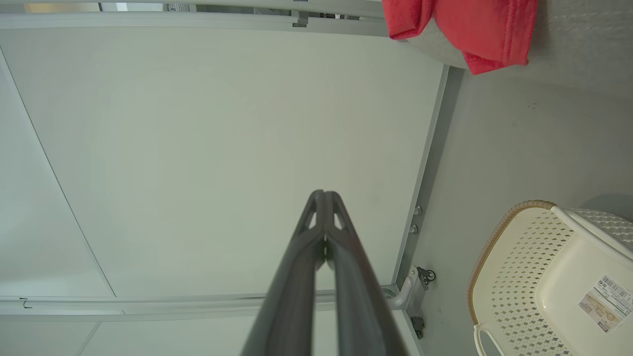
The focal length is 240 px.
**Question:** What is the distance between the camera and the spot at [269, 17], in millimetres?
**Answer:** Maybe 592 millimetres.

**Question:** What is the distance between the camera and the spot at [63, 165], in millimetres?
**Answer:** About 714 millimetres from the camera.

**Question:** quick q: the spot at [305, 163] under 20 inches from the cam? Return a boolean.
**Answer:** false

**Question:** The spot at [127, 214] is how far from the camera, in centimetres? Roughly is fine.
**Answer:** The camera is 82 centimetres from the spot at [127, 214].

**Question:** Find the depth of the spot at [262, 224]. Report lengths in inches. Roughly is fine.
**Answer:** The spot at [262, 224] sits about 35 inches away.

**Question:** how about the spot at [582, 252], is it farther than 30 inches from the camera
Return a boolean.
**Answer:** false

